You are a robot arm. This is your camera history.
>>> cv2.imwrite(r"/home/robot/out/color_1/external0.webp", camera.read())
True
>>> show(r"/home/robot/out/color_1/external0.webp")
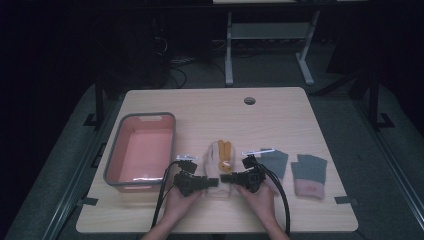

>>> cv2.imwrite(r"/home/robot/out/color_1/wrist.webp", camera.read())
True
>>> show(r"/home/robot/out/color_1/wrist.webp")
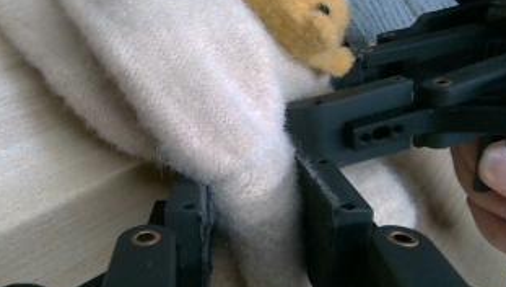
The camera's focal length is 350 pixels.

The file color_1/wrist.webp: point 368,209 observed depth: 7.4 cm
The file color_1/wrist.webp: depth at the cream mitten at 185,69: 7.9 cm
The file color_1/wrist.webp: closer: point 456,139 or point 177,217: point 177,217
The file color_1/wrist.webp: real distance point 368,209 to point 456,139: 6.2 cm
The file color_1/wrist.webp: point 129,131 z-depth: 8.6 cm
